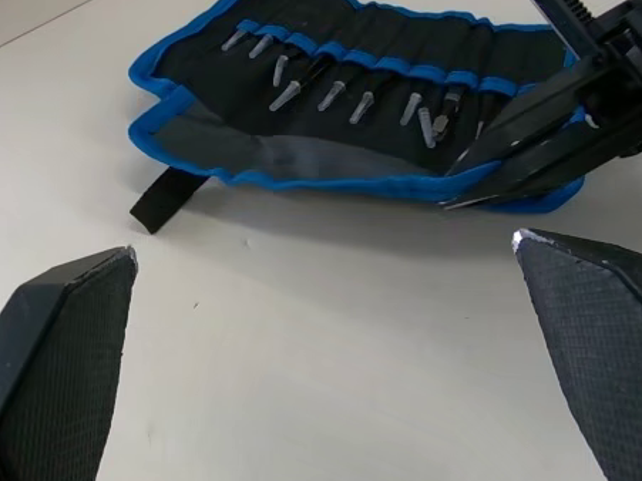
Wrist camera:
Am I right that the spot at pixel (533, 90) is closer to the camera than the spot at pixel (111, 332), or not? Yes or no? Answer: No
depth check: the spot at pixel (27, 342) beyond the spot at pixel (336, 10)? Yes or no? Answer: No
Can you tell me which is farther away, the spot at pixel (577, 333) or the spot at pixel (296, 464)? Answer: spot at pixel (296, 464)
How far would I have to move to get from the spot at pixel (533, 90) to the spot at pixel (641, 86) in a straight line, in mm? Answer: 33
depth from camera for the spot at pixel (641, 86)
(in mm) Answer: 184
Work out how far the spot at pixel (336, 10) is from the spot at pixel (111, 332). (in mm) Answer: 282
